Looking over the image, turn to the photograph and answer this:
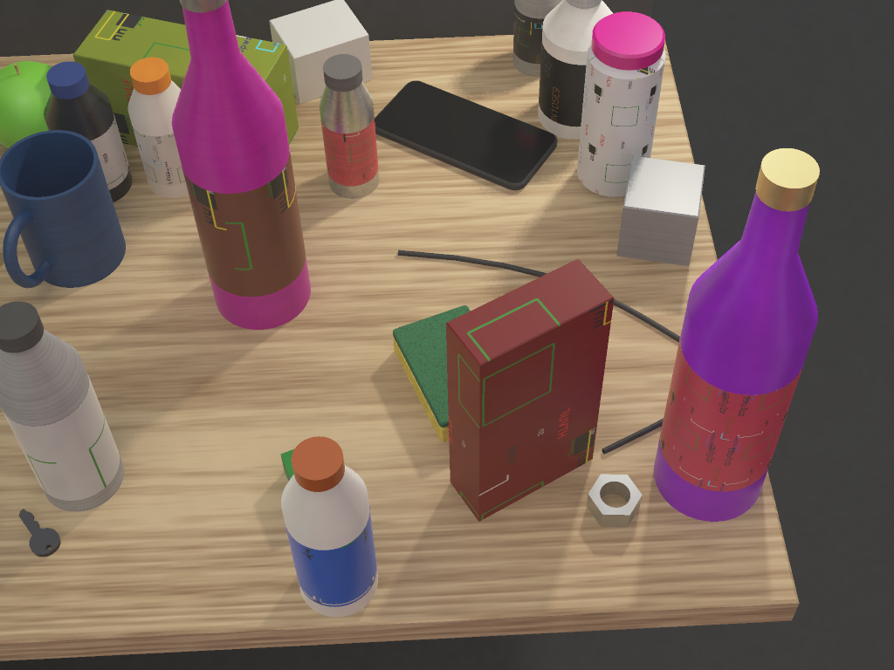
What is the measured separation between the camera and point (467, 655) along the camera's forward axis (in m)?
1.77

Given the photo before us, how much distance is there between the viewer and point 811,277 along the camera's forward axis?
2184mm

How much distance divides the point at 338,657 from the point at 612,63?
107.3cm

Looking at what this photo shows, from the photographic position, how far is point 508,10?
1306 millimetres

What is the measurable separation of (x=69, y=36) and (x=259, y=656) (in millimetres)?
894

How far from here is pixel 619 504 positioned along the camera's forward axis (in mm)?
891

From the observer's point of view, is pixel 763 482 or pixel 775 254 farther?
pixel 763 482

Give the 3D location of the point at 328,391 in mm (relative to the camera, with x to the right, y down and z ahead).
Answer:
(-88, 42, 956)

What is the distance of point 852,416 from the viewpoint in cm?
200.5

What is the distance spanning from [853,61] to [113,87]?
6.056 ft

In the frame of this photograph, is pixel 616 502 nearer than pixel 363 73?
Yes

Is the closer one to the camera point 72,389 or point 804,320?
point 804,320

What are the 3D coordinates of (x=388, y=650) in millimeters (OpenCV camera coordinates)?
(-81, 438, 1776)

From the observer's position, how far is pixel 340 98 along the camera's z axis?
100.1cm

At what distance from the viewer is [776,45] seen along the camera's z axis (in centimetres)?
256.3

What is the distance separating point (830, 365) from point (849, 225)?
0.32 meters

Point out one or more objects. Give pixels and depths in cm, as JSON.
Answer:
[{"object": "bottle", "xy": [348, 129], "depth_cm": 101.8}]

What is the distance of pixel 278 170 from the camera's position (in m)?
0.88
